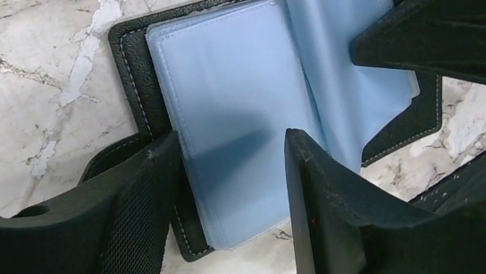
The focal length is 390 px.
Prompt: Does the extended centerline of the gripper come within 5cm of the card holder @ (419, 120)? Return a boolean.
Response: False

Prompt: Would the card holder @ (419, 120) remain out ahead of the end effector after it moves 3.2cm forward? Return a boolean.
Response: True

